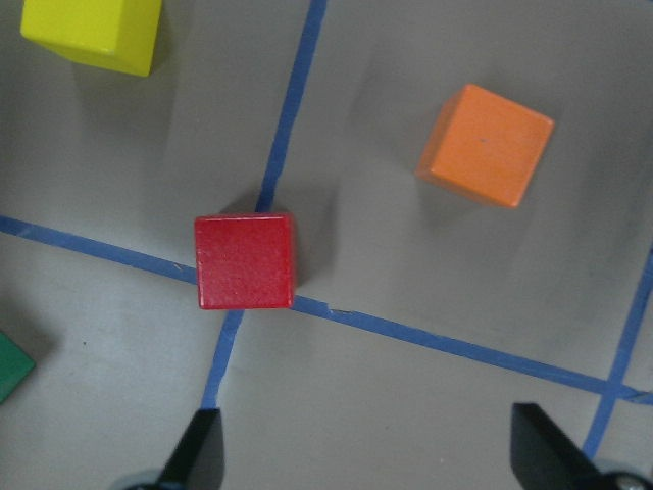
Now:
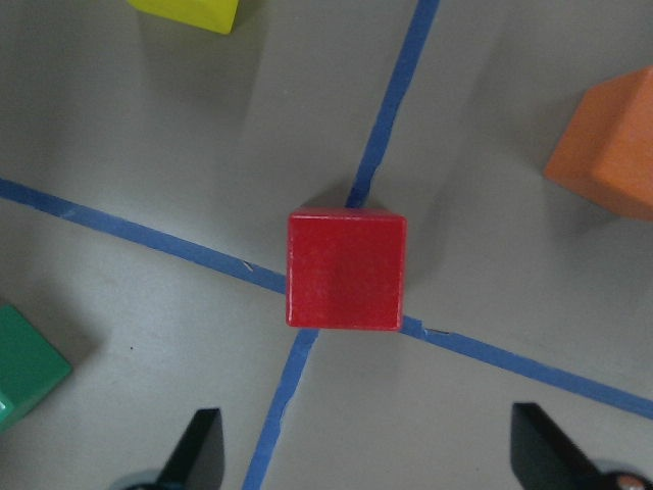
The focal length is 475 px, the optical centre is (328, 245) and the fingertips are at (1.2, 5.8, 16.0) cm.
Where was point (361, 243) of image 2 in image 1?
[254, 238]
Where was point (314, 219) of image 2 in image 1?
[215, 221]
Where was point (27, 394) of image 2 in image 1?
out of view
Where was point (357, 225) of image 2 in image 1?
[250, 223]
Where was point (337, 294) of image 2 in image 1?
[238, 281]
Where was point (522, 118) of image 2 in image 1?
[395, 129]
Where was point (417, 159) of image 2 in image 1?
[311, 169]
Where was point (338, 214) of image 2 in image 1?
[234, 216]
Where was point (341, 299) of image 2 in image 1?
[242, 285]
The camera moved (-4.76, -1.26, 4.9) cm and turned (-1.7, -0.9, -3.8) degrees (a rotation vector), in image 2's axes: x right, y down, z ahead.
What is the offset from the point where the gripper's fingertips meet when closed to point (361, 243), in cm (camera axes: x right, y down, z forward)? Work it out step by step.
Same point in image 1: (254, 238)
Lens distortion: small
Without the rotation = (254, 238) rotated by (1.7, 0.9, 3.8) degrees = (263, 219)
Shift in x = 263 - 361 = -98 px
Pixels from centre = 263 - 328 = -65 px
Depth = (focal length * move right - pixels from centre * move ahead) / shift = (475 * (-4.76) - (-65) * 4.9) / (-98) = (-2261 - (-318.5)) / (-98) = -1942.5 / (-98) = 19.8 cm
Right of the camera = (x - centre x) * depth / focal length = (361 - 328) * 19.8 / 475 = 1.4 cm
Down from the camera = (y - centre y) * depth / focal length = (243 - 245) * 19.8 / 475 = -0.1 cm
From the fingertips = (right, down, depth) - fingertips = (1.4, -0.1, 19.8) - (1.2, 5.8, 16.0) = (0.2, -5.9, 3.8) cm
If I closed now, would that point be between the fingertips? no
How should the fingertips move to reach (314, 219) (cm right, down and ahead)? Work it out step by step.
Same point in image 1: (215, 221)
Lens distortion: small
Without the rotation = (215, 221) rotated by (1.7, 0.9, 3.8) degrees = (225, 200)
Shift in x = 225 - 314 = -89 px
Pixels from centre = 225 - 328 = -103 px
Depth = (focal length * move right - pixels from centre * move ahead) / shift = (475 * (-4.76) - (-103) * 4.9) / (-89) = (-2261 - (-504.7)) / (-89) = -1756.3 / (-89) = 19.7 cm
Right of the camera = (x - centre x) * depth / focal length = (314 - 328) * 19.7 / 475 = -0.6 cm
Down from the camera = (y - centre y) * depth / focal length = (219 - 245) * 19.7 / 475 = -1.1 cm
From the fingertips = (right, down, depth) - fingertips = (-0.6, -1.1, 19.7) - (1.2, 5.8, 16.0) = (-1.8, -6.9, 3.7) cm
If I closed now, would that point be between the fingertips? no
